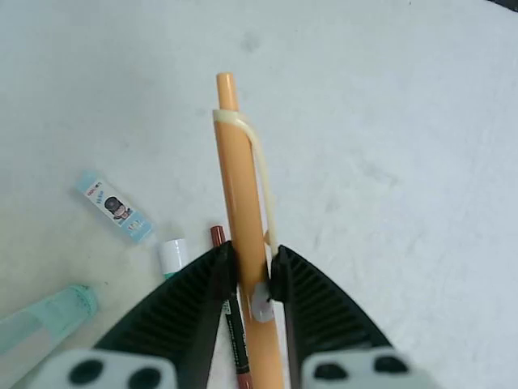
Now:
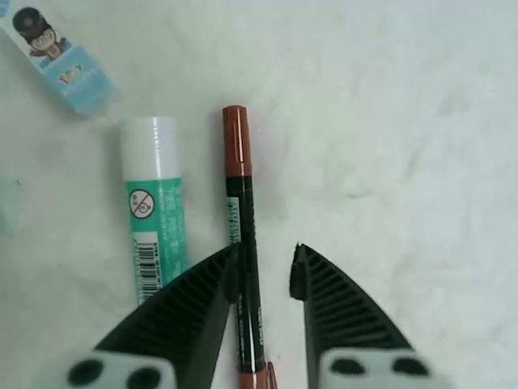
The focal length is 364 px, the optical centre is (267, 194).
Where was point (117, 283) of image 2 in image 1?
hidden
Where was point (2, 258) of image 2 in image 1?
[99, 326]
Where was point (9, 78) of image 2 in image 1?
[99, 229]
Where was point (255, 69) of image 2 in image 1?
[224, 204]
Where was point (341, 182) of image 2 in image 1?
hidden
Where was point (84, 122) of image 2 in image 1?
[139, 245]
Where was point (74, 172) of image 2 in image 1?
[135, 272]
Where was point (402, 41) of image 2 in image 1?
[299, 177]
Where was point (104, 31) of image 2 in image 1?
[146, 198]
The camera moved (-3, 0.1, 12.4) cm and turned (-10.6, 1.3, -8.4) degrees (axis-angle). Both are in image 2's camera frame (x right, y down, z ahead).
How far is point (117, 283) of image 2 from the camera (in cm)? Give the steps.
In image 1: hidden, so can't triangulate
Depth ~ 14.5 cm
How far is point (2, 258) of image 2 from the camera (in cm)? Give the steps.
In image 1: (99, 326)
Lens distortion: small
Without the rotation = (99, 326) rotated by (10.6, -1.3, 8.4) degrees = (84, 230)
Parallax in x = 84 - 2 = 82 px
Pixels from centre = 84 - 267 = -183 px
Depth = (focal length * move right - pixels from centre * move ahead) / parallax = (364 * (-3) - (-183) * 12.4) / 82 = (-1092 - (-2269.2)) / 82 = 1177.2 / 82 = 14.4 cm
